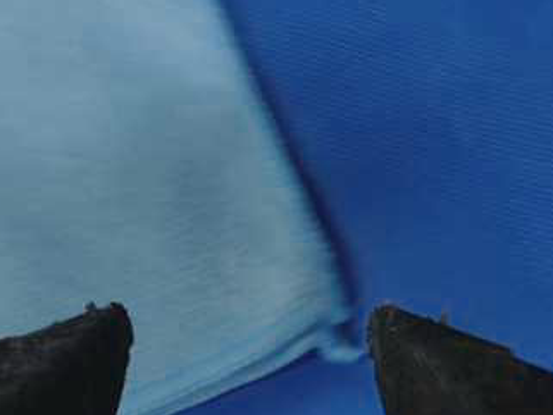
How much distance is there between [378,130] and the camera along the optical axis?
258 millimetres

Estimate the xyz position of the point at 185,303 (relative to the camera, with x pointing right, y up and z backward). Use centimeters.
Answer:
(-2.0, -2.1, -24.1)

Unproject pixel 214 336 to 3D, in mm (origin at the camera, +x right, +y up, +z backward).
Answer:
(-13, -28, -240)

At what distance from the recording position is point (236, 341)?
23.9 cm

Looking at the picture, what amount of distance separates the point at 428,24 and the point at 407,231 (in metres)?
0.05

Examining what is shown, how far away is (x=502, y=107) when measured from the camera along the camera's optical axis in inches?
10.31

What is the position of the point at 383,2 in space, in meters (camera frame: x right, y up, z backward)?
(0.025, 0.048, -0.268)

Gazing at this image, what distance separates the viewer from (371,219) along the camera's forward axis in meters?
0.25

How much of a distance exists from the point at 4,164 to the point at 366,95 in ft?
0.27

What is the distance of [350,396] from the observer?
9.41 inches

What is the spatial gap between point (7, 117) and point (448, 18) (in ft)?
0.34

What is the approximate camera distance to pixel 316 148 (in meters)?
0.26

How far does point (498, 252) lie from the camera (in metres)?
0.25

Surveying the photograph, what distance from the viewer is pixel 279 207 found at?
25.0cm

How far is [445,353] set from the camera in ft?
0.41

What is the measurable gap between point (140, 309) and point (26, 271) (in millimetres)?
26

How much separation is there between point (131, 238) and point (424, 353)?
0.13m

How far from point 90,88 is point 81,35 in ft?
0.04
